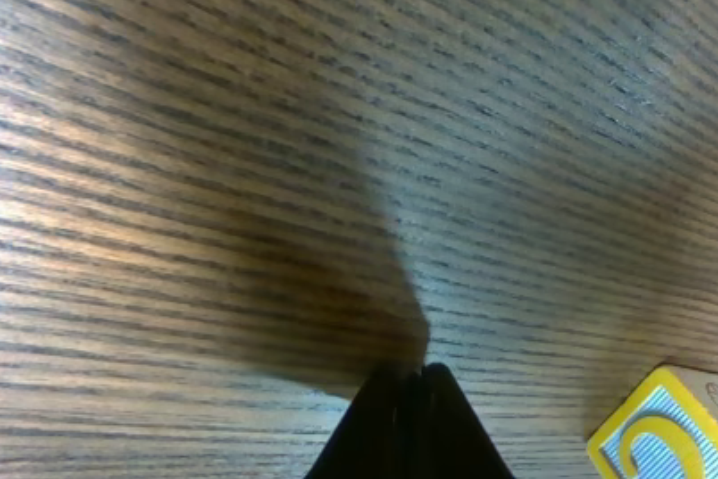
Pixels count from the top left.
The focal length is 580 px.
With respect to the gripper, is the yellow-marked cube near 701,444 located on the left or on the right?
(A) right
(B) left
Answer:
A
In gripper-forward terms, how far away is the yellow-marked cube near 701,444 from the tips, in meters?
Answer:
0.010 m
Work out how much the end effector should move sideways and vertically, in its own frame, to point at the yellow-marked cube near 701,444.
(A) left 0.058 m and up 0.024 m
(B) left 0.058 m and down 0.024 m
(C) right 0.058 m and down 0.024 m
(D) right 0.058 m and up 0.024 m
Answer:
C
